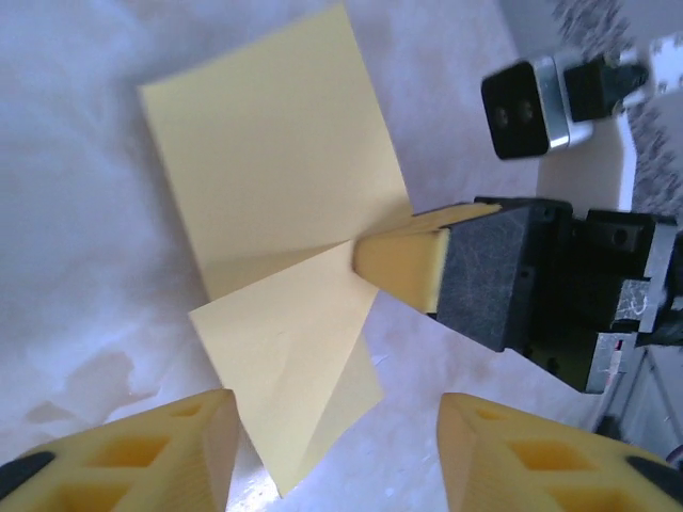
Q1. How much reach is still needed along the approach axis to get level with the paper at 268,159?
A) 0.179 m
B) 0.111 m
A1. B)

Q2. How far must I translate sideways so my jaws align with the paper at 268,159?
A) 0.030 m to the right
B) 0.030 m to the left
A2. B)

